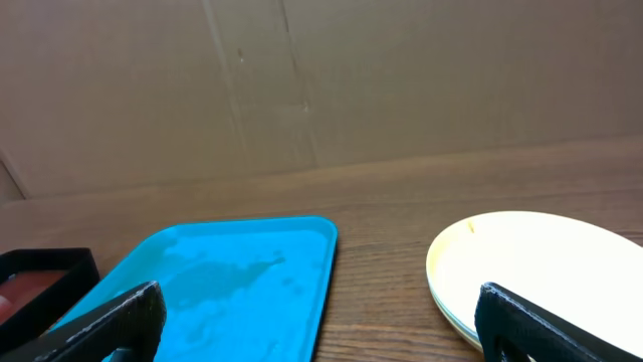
Prompt: How far is the turquoise tray at (x=239, y=272) displaced sideways from the gripper fingers in millimetres? Leave out the unit. Positive means right.
Response: -98

Prompt: How far must the fingertips go to be at the white plate at (x=570, y=265) in millimetres? Leave out the unit.
Response: 318

Prompt: Tool tip moves 320 millimetres along its heading. Still short of the turquoise tray at (x=239, y=272) afterwards?
Response: no

